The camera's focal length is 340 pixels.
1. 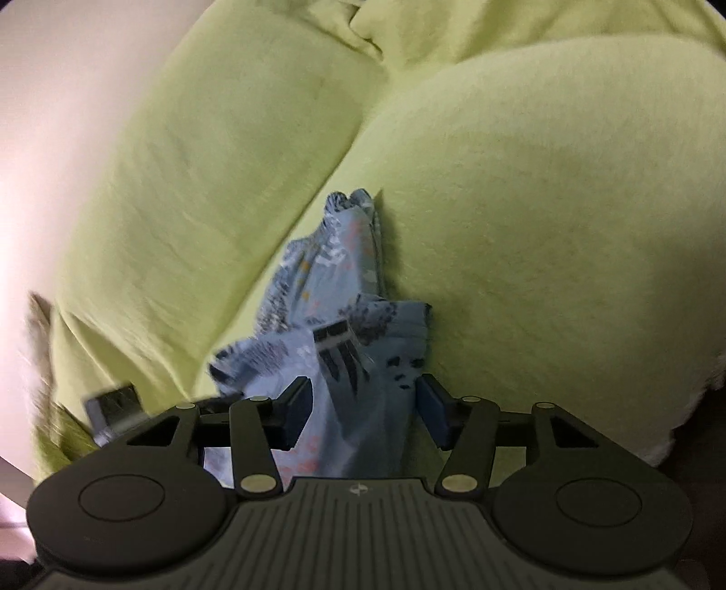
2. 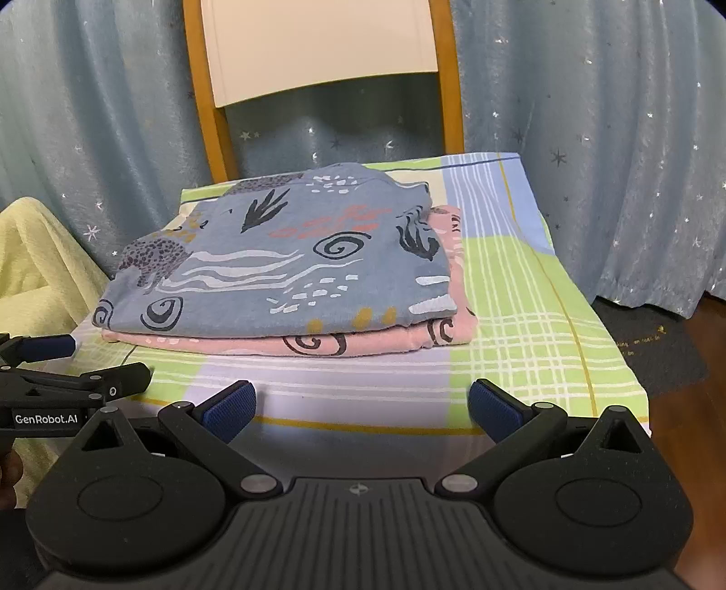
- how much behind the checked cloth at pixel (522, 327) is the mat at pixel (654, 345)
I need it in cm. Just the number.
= 41.0
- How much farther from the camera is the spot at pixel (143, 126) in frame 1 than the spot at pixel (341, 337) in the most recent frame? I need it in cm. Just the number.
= 29.4
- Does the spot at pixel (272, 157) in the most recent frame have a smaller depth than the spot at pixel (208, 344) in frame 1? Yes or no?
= Yes
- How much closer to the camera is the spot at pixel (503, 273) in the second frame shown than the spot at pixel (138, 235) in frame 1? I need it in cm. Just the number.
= 31.3
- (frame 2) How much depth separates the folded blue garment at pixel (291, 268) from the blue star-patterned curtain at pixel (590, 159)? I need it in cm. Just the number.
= 19.3
